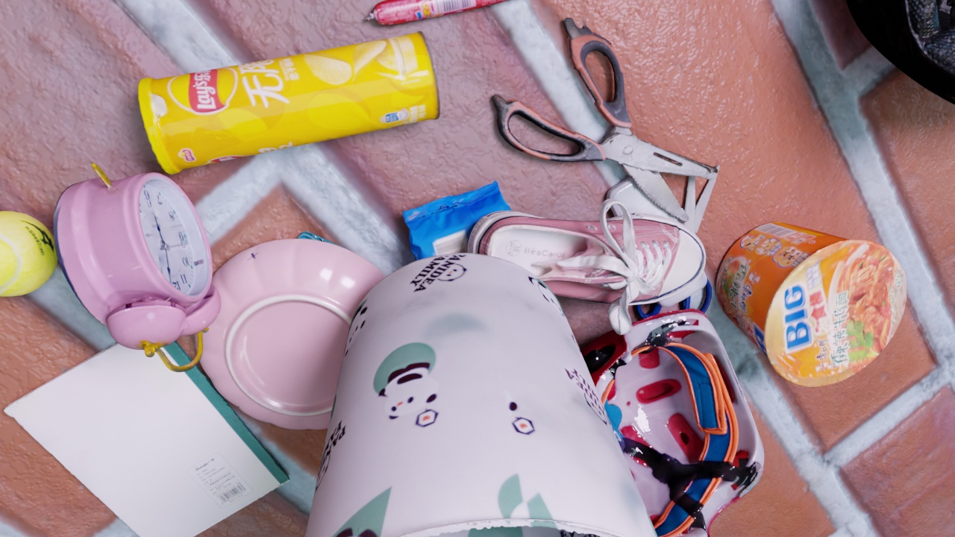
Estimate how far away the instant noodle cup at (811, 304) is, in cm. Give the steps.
Edges: (717, 298), (906, 298)
Physical size across the line of sight ≈ 18.9 cm
Size in the image = 906 - 717 = 189 px
Focal length ≈ 680 px
Distance = focal length * physical size / size in the image = 680 * 18.9 / 189 = 68.0 cm
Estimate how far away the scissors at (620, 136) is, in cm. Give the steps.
Edges: (565, 27), (718, 170)
Physical size across the line of sight ≈ 18.9 cm
Size in the image = sqrt((718 - 565)^2 + (170 - 27)^2) = 209 px
Distance = focal length * physical size / size in the image = 680 * 18.9 / 209 = 61.5 cm
